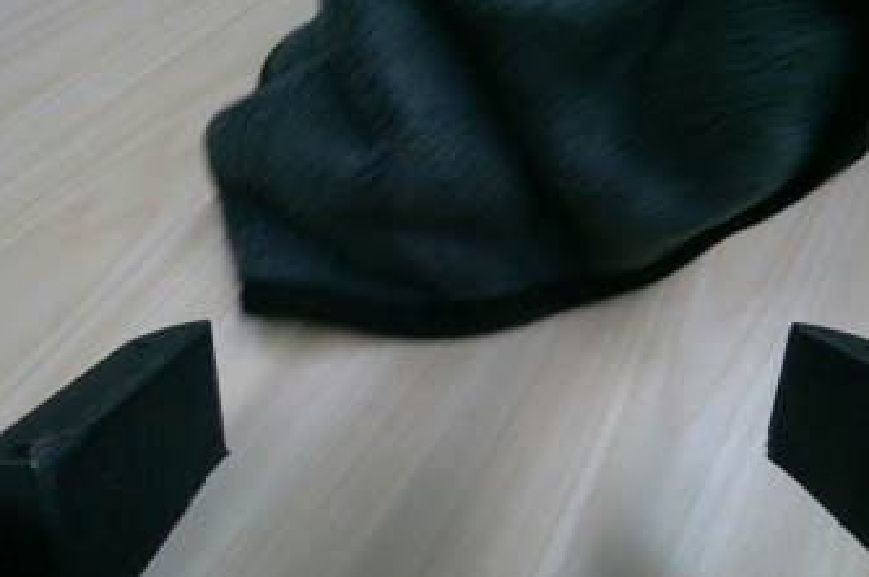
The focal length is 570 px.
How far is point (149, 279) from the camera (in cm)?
16.7
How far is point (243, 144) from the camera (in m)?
0.148
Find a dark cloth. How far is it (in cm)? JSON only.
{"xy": [493, 149], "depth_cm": 14.1}
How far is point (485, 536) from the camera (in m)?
0.128
